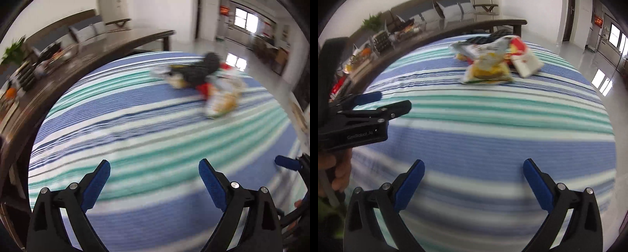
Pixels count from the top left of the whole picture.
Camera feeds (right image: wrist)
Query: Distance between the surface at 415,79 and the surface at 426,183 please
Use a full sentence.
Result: The actual distance between the surface at 415,79 and the surface at 426,183 is close to 0.210 metres.
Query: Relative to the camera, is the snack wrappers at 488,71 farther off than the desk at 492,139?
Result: Yes.
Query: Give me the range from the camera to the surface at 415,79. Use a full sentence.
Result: The camera is separated from the surface at 415,79 by 0.220 metres.
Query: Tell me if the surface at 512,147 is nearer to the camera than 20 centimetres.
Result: Yes.
